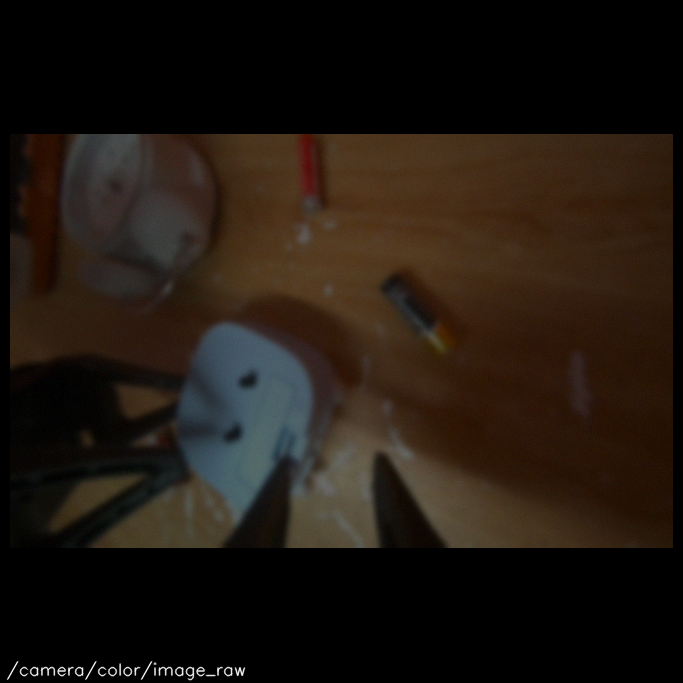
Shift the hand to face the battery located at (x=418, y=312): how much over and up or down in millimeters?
44mm to the right / 43mm up

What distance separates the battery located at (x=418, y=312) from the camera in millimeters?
Roughly 124mm

